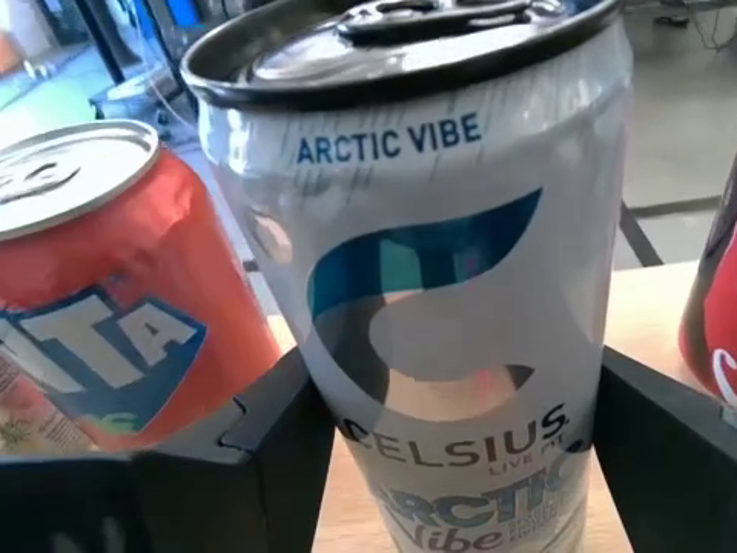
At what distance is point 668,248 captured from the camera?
1.555 meters

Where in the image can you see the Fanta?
(63,292)

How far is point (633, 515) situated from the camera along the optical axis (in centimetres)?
7.9

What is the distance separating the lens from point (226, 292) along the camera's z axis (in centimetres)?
14.7

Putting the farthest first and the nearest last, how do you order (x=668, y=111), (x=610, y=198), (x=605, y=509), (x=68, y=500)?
1. (x=668, y=111)
2. (x=605, y=509)
3. (x=610, y=198)
4. (x=68, y=500)

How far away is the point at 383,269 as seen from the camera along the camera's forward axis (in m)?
0.059

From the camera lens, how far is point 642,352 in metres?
0.197

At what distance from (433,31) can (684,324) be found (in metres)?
0.179

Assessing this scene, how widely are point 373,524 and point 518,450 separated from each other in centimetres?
11.3

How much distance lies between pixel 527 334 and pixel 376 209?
0.088ft

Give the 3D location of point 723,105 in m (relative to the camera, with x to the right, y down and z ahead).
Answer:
(1.670, -0.808, 2.165)

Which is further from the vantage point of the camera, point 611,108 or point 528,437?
point 528,437

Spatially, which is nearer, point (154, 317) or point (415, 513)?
point (415, 513)

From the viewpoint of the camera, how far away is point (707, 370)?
171mm

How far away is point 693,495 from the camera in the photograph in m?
0.064

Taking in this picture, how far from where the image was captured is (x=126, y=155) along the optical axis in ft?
0.426

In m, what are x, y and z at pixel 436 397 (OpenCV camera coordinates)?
(0.010, 0.017, 0.070)

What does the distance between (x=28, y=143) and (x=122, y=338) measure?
0.062 metres
